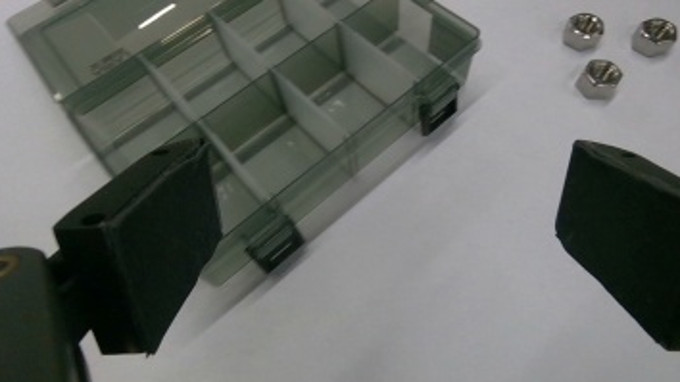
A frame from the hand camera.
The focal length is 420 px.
The small silver nut at (584, 31) less wide than 0.41 inches?
Options: No | Yes
No
Let me know the depth of the small silver nut at (584, 31).
Options: 5 inches | 22 inches | 10 inches
10 inches
